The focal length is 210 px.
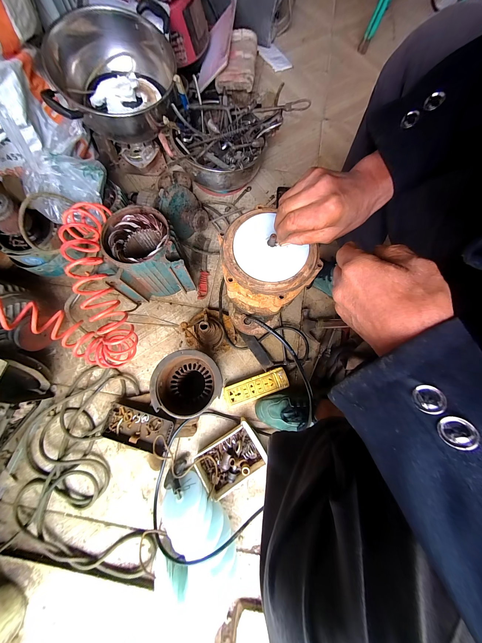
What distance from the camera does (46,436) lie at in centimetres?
58.4

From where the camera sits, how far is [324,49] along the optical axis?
1.010 meters

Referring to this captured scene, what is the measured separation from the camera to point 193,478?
52.7cm

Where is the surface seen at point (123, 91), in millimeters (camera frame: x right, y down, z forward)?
(-359, -702, 638)

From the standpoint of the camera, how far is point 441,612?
130 millimetres

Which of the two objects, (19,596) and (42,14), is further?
(42,14)

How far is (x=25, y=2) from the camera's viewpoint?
501 millimetres

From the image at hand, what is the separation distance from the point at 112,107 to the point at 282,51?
917mm

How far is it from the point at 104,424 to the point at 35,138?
803 millimetres

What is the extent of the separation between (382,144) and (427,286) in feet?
0.674

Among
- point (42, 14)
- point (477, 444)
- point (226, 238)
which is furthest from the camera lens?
point (42, 14)

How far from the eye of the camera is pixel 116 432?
563 mm

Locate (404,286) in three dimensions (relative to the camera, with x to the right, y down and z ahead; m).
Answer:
(0.130, -0.028, 0.166)

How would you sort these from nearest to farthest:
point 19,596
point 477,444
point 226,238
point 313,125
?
1. point 477,444
2. point 226,238
3. point 19,596
4. point 313,125

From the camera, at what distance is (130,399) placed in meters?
0.588

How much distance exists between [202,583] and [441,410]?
2.550 feet

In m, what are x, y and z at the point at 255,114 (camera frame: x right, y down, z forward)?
(0.052, -0.723, 0.729)

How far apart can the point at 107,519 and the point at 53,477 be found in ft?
0.594

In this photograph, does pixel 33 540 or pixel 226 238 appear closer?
pixel 226 238

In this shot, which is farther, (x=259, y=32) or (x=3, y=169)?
(x=259, y=32)

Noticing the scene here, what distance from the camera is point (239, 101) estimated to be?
0.876 m

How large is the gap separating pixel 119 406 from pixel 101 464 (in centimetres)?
15.7

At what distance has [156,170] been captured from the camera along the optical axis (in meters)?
0.781
